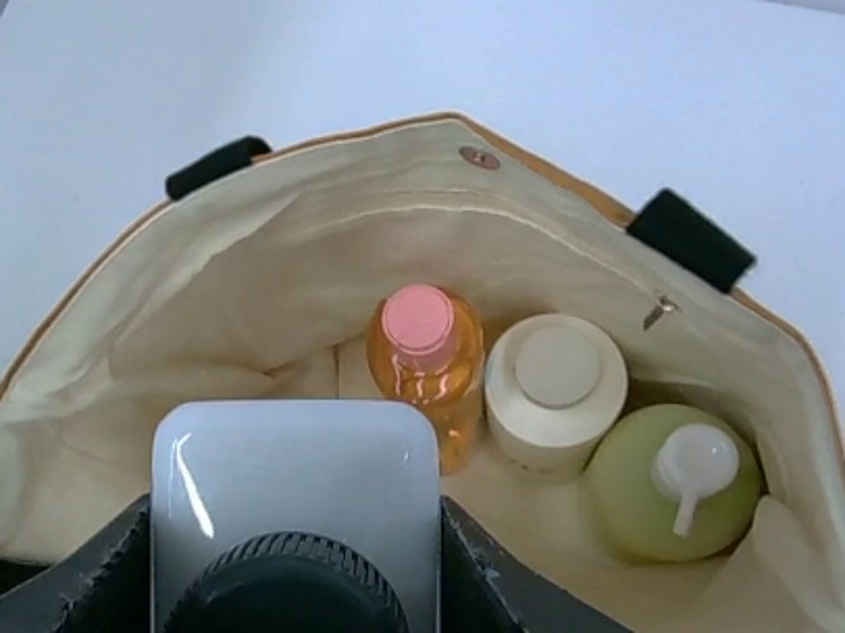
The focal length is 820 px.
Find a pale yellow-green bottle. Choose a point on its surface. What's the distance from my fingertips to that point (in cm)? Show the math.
Where the fingertips would meet: pixel (295, 505), depth ≈ 14.9 cm
Pale yellow-green bottle: pixel (671, 486), depth ≈ 35.5 cm
Forward = object depth - fingertip depth = 35.5 - 14.9 = 20.6 cm
Right of the fingertips ≈ 15.9 cm
Down from the fingertips ≈ 2.0 cm
Distance = √(forward² + right² + down²) = √(20.6² + 15.9² + 2.0²) = 26.1 cm
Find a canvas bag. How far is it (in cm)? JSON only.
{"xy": [240, 292], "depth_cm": 37.9}
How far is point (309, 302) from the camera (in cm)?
43.3
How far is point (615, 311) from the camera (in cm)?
38.4
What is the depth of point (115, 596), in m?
0.105
